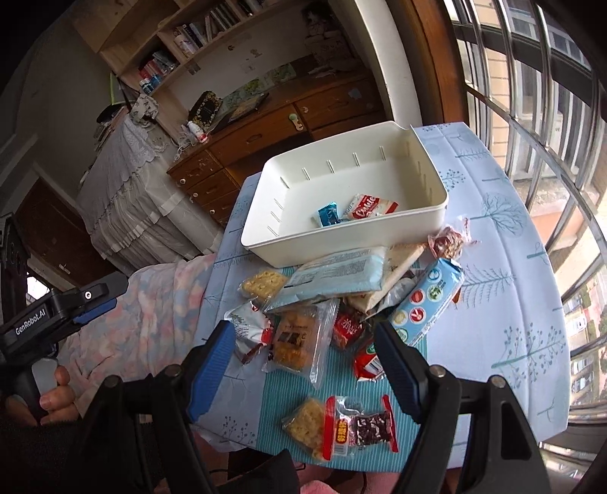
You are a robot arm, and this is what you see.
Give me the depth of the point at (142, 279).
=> 90.9cm.
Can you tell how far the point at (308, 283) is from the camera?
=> 28.5cm.
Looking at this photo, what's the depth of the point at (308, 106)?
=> 80.9cm.
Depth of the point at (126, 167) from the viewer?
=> 108.2cm.
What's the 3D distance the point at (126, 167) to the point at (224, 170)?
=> 73.1cm.
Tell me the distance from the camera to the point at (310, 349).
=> 25.0cm.
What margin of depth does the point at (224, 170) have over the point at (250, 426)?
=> 83.3cm.
